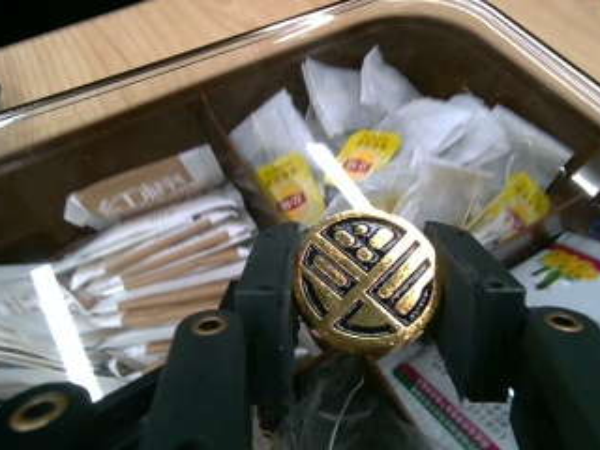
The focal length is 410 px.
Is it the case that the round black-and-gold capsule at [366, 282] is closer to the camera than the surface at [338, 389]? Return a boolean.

true

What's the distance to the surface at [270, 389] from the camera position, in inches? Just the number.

2.9

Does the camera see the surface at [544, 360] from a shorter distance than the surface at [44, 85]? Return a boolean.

true

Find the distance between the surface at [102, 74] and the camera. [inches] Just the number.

11.5

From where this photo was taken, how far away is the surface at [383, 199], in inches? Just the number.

6.0

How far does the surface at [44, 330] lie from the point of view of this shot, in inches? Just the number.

5.5

